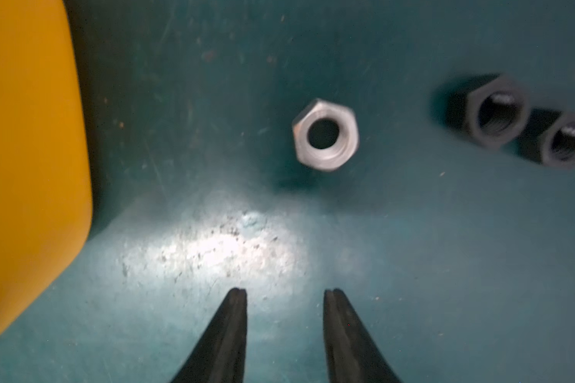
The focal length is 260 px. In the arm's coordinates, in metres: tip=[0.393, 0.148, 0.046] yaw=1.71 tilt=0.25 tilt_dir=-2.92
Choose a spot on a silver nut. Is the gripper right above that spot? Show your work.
Silver nut: at (326, 134)
Spot straight below the gripper: (279, 253)
Offset right in the picture ≈ 0.020 m
Offset up in the picture ≈ 0.056 m
Picture right, in the arm's axes = (cos(yaw), sin(yaw)) = (cos(1.71), sin(1.71)) = (-0.139, 0.990)
Picture up, in the arm's axes = (-sin(yaw), cos(yaw)) = (-0.990, -0.139)
Move = offset right × picture right + offset up × picture up = 0.020 × (-0.139, 0.990) + 0.056 × (-0.990, -0.139) = (-0.058, 0.012) m
Target = tip + move = (0.393, 0.148) + (-0.058, 0.012) = (0.335, 0.160) m
Length of the move = √((-0.058)² + 0.012²) = 0.059 m
Lined up (within 0.02 m)? 0.059 ≥ 0.02, so no
